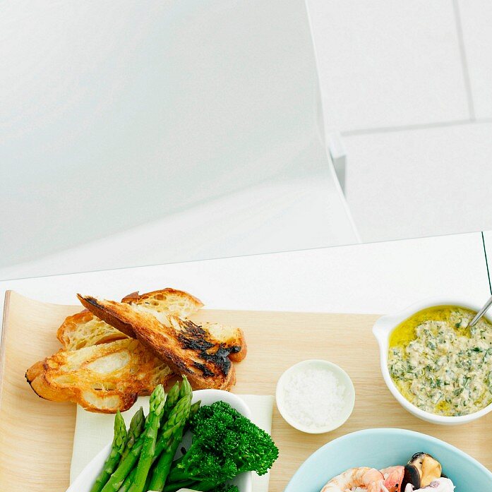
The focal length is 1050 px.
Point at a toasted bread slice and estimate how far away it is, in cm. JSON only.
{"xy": [177, 341], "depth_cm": 93.6}
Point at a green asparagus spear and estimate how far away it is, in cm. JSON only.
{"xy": [127, 484], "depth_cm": 88.4}
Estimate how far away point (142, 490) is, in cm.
88.8
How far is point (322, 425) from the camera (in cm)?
94.4
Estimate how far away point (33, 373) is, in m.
0.94
